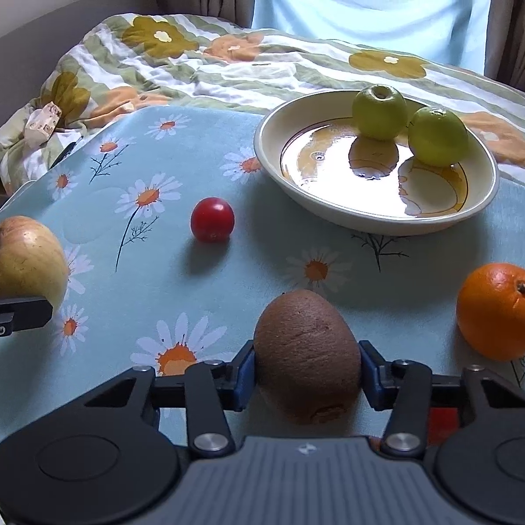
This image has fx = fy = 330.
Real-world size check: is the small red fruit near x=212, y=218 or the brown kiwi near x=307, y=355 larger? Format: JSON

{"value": "brown kiwi"}

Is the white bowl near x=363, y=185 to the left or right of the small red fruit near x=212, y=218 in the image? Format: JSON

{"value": "right"}

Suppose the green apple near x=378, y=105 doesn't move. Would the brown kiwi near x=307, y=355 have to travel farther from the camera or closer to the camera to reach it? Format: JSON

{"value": "farther"}

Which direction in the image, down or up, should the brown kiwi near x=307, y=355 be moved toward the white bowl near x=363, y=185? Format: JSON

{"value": "up"}

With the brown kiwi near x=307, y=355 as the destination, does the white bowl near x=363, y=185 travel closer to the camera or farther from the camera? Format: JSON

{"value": "closer"}

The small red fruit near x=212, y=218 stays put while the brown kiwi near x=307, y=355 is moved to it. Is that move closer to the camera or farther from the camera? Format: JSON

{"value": "farther"}

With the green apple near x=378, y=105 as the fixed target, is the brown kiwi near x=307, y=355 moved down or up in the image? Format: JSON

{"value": "up"}

